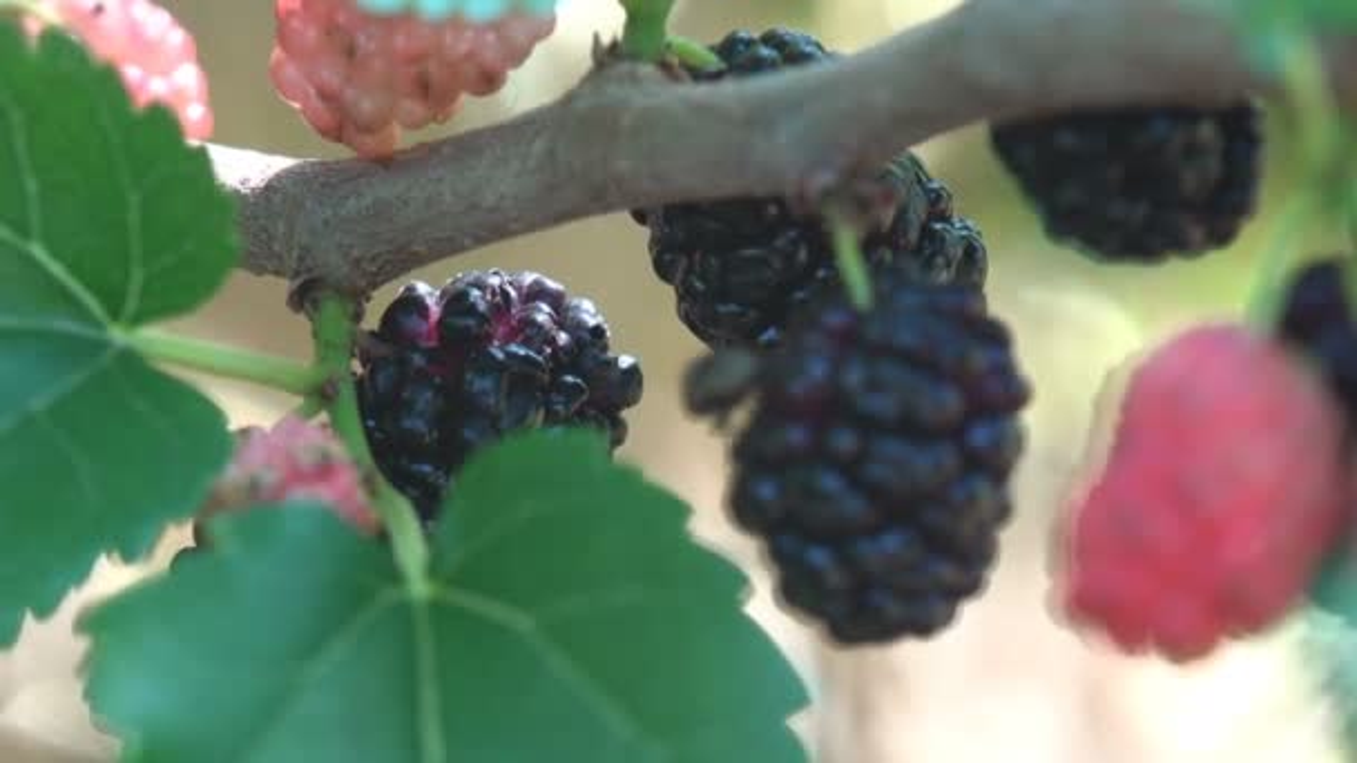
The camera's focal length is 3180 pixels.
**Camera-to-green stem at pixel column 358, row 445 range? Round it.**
21 centimetres.

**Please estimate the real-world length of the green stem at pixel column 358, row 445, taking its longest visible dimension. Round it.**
2 centimetres.

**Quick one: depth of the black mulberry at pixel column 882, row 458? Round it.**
17 centimetres.

